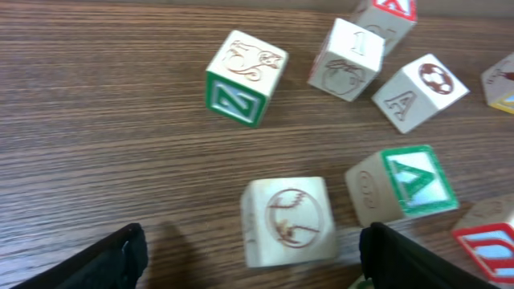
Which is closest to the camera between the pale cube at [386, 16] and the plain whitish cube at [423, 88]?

The plain whitish cube is closer to the camera.

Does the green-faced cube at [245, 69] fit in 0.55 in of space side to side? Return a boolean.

false

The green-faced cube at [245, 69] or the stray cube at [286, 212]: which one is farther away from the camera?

I'd go with the green-faced cube.

